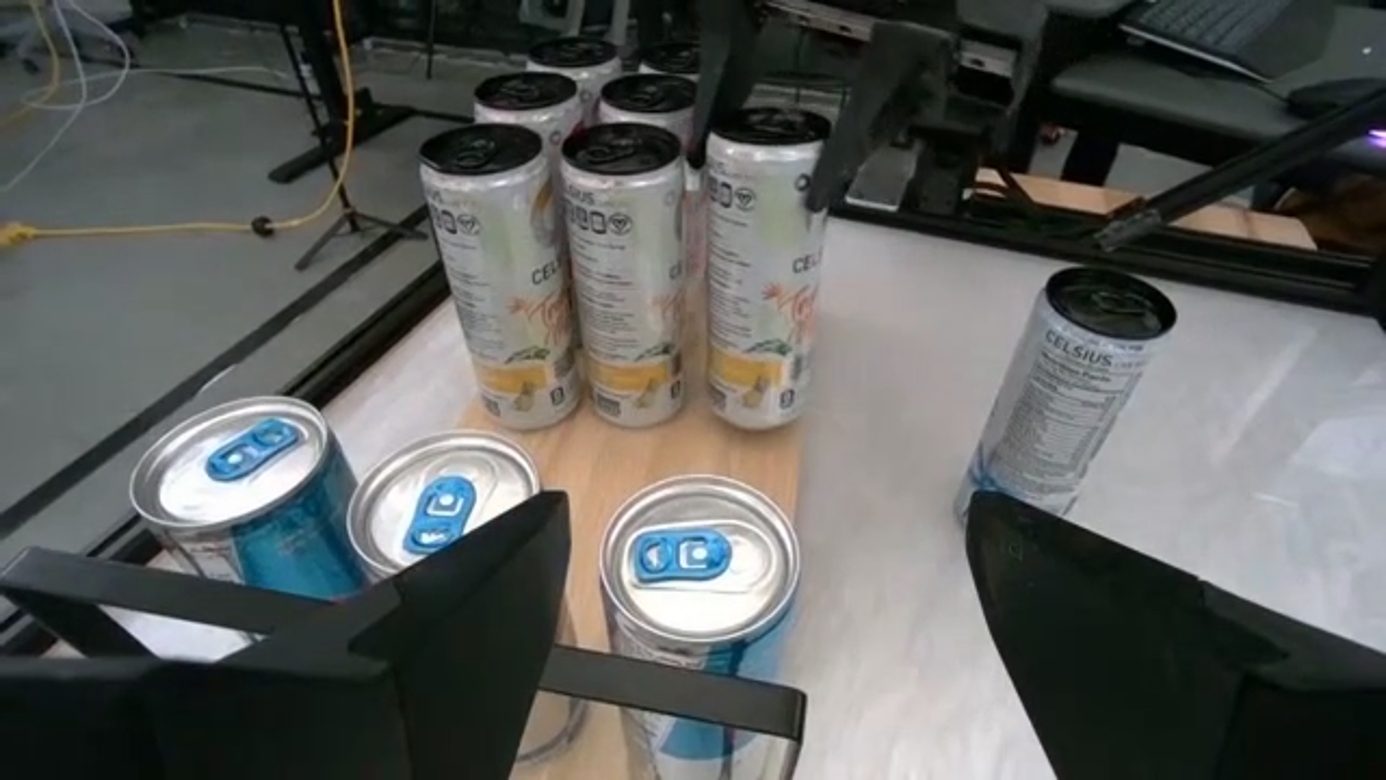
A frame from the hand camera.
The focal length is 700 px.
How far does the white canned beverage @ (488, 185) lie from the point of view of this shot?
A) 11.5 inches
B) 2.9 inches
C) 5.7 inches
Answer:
A)
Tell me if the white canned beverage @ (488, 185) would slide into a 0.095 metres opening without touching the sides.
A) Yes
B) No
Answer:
A)
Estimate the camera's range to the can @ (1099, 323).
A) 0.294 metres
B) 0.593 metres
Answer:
A)
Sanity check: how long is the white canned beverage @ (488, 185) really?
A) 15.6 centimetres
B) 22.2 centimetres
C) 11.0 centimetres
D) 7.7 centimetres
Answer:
A)
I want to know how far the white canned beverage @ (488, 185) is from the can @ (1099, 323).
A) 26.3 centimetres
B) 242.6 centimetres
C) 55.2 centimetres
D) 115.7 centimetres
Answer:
A)
